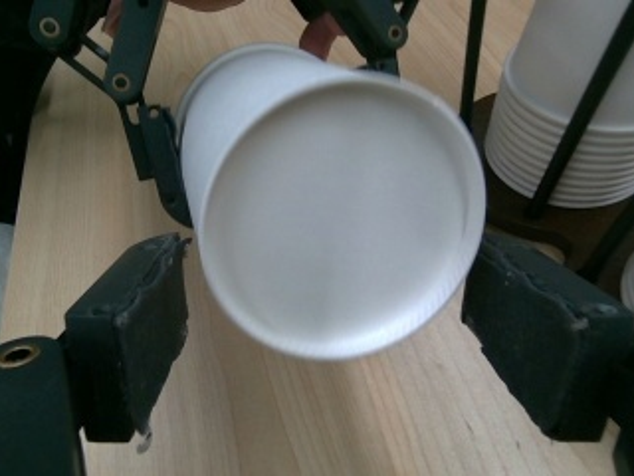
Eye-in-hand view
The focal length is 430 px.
Given point x=117, y=98 and point x=236, y=151, return the one closer to the camera.
Answer: point x=236, y=151
Given point x=96, y=145 and point x=145, y=131, return the one closer to the camera.
Answer: point x=145, y=131
Given point x=555, y=187 and point x=329, y=80, return the one closer to the camera.
Answer: point x=329, y=80
Point x=518, y=193 — depth (millimetres)? Just the number.
Answer: 220
Distance from point x=329, y=80 to point x=518, y=193 (millimetres)? Just the number.
Answer: 178
